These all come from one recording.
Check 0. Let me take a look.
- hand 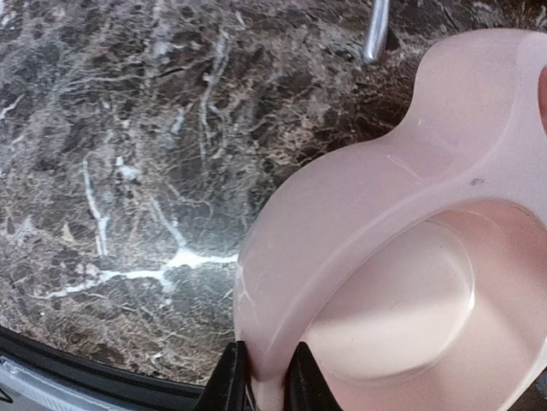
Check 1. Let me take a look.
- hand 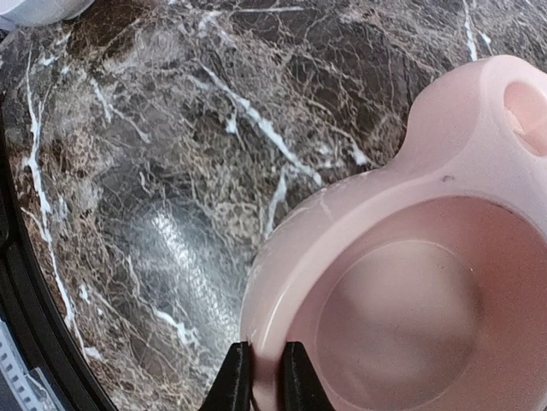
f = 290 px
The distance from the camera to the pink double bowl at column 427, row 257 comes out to 122 mm.
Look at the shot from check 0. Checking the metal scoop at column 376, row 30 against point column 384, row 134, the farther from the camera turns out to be point column 384, row 134.
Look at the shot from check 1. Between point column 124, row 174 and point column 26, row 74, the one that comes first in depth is point column 124, row 174.
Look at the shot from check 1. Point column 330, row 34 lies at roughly 156 mm from the camera.
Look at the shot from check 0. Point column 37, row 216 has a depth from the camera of 192 mm.
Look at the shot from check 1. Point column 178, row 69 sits 168 mm from the camera.
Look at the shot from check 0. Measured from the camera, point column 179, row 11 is 149 mm away.
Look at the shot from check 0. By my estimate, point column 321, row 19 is 141 mm from the camera.
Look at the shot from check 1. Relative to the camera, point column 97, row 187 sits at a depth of 167 mm.
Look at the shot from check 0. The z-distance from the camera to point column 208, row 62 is 154 mm.
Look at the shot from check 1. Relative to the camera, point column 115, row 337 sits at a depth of 155 mm.
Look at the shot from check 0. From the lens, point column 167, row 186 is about 171 mm away.
